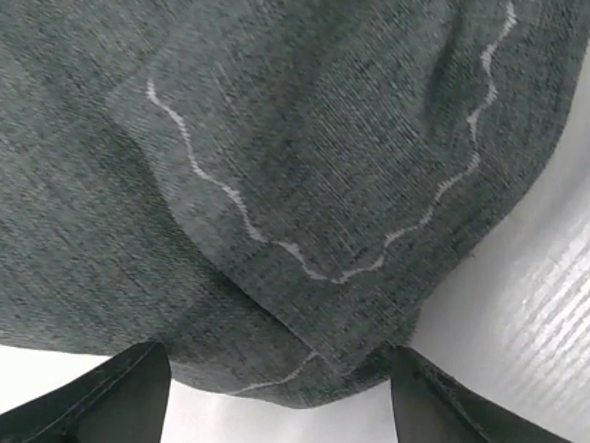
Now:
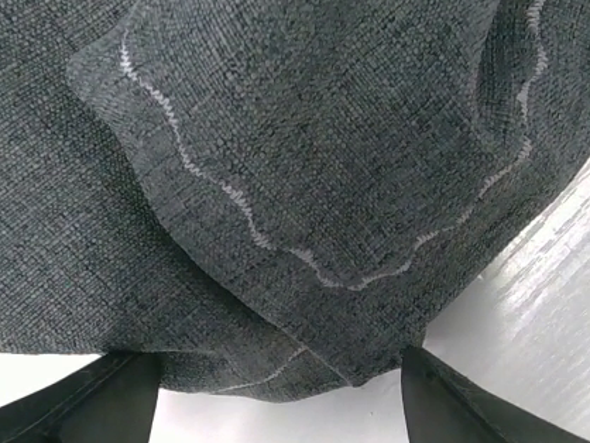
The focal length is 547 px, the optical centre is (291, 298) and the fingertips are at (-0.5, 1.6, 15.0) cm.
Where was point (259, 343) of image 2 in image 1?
[273, 342]
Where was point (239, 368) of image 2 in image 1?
[257, 365]
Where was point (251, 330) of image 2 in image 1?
[266, 331]
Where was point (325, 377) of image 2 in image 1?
[336, 383]
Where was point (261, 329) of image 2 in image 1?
[275, 330]
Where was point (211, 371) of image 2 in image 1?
[232, 368]
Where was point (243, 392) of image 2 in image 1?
[265, 394]
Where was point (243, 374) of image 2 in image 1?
[261, 371]
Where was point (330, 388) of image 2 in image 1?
[344, 395]
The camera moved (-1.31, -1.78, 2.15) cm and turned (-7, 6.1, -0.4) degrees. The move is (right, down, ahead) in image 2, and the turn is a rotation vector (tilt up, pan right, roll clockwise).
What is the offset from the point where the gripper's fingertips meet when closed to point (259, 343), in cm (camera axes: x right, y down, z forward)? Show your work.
In image 1: (273, 342)
Lens distortion: small
Corrected for the turn = (273, 342) rotated by (7, -6.1, 0.4) degrees = (214, 275)
Parallax in y = 275 − 343 = -68 px
Pixels from centre = 275 − 298 = -23 px
Depth = (focal length × move down − pixels from centre × move ahead) / parallax = (547 × (-1.78) − (-23) × 2.15) / (-68) = (-973.66 − (-49.45)) / (-68) = -924.21 / (-68) = 13.6 cm
Right of the camera = (x − centre x) × depth / focal length = (259 − 291) × 13.6 / 547 = -0.8 cm
Down from the camera = (y − centre y) × depth / focal length = (343 − 298) × 13.6 / 547 = 1.1 cm
From the fingertips = (right, down, depth) − fingertips = (-0.8, 1.1, 13.6) − (-0.5, 1.6, 15.0) = (-0.3, -0.5, -1.4) cm
Between the fingers? maybe
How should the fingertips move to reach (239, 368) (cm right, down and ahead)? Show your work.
In image 1: (257, 365)
Lens distortion: small
Corrected for the turn = (257, 365) rotated by (7, -6.1, 0.4) degrees = (198, 298)
Parallax in y = 298 − 368 = -70 px
Pixels from centre = 298 − 298 = 0 px
Depth = (focal length × move down − pixels from centre × move ahead) / parallax = (547 × (-1.78) − 0 × 2.15) / (-70) = (-973.66 − 0) / (-70) = -973.66 / (-70) = 13.9 cm
Right of the camera = (x − centre x) × depth / focal length = (239 − 291) × 13.9 / 547 = -1.3 cm
Down from the camera = (y − centre y) × depth / focal length = (368 − 298) × 13.9 / 547 = 1.8 cm
From the fingertips = (right, down, depth) − fingertips = (-1.3, 1.8, 13.9) − (-0.5, 1.6, 15.0) = (-0.8, 0.2, -1.1) cm
Between the fingers? yes
